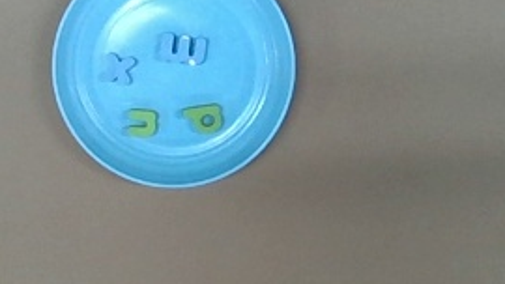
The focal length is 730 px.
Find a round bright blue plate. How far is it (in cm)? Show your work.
Position in the image: (83, 25)
Opposite edges: (53, 67), (296, 67)
Size in the image = 296 − 53 = 243 px
True size ≈ 20.0 cm
Depth = focal length × true size ÷ size in the image = 730 × 20.0 ÷ 243 = 60.1 cm
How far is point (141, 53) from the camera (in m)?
0.612
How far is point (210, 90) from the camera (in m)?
0.617
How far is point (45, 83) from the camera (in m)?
0.621
